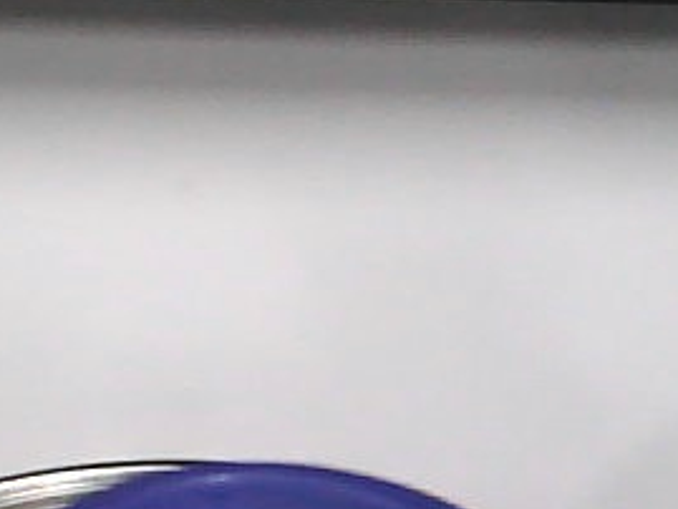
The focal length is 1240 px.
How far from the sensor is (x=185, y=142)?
1.239 feet

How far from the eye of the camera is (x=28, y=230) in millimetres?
380

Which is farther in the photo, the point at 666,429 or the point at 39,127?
the point at 666,429

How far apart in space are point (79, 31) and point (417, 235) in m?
0.12

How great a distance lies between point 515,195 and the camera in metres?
0.40

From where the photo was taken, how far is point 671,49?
39.4 cm

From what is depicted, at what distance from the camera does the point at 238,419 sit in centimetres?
42.1

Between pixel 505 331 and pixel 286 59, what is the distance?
123mm

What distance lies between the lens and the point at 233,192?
0.39 metres

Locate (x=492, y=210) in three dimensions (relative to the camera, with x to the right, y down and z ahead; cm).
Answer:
(5.0, -1.4, 40.5)

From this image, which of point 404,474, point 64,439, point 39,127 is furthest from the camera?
point 404,474

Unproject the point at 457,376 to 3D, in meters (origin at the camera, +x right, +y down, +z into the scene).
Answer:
(0.041, 0.042, 0.429)

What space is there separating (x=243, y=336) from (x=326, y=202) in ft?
0.17

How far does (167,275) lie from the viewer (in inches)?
15.53

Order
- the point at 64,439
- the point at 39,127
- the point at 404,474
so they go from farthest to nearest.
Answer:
the point at 404,474, the point at 64,439, the point at 39,127

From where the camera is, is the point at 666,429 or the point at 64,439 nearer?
the point at 64,439

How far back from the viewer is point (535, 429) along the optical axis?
44.4 centimetres

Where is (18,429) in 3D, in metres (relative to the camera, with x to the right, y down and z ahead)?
(-0.106, 0.058, 0.408)

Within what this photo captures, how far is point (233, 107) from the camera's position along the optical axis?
0.38 metres

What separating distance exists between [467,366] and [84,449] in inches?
5.27

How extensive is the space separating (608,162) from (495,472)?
0.12 m

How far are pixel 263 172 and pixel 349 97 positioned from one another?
3.5 cm
